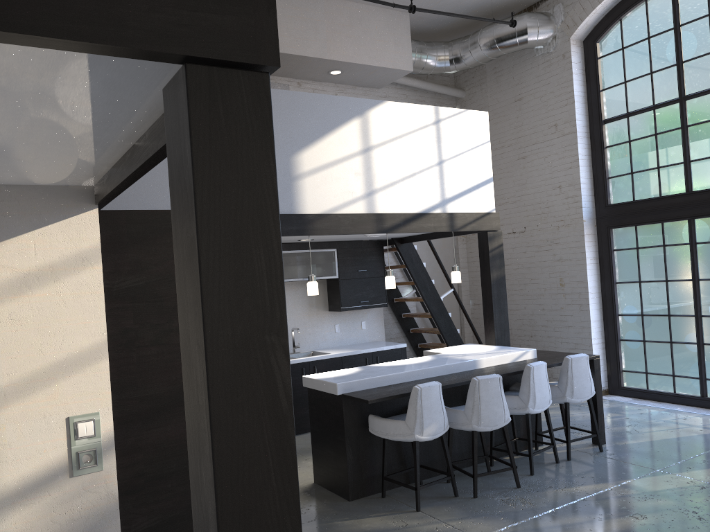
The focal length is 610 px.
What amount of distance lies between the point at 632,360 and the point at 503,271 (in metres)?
2.59

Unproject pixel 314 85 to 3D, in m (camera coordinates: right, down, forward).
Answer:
(-0.57, -2.69, 8.69)

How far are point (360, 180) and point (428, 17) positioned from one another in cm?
418

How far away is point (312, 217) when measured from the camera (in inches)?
216

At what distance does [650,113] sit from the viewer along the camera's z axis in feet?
24.7

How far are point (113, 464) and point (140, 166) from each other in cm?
145

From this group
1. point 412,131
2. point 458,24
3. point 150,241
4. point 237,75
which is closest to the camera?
point 237,75

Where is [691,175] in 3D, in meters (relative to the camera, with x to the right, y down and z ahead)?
(3.91, -1.16, 7.14)

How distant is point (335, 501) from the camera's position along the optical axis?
16.3 ft

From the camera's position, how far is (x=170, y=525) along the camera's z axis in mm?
2897

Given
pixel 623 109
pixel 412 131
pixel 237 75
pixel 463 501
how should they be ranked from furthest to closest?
1. pixel 623 109
2. pixel 412 131
3. pixel 463 501
4. pixel 237 75

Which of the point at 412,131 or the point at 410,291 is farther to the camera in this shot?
the point at 410,291

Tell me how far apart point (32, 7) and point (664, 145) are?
25.6 feet

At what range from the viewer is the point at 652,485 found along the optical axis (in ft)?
15.8

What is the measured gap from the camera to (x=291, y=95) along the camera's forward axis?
215 inches

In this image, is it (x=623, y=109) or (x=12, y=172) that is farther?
(x=623, y=109)

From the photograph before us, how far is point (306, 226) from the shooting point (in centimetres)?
546

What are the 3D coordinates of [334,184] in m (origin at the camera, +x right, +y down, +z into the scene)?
(-0.19, -0.84, 5.65)

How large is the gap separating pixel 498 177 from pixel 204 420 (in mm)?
8775

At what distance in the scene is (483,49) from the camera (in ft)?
28.2

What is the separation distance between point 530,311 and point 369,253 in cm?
261

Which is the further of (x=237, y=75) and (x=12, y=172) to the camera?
(x=12, y=172)

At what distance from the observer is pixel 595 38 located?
805 cm
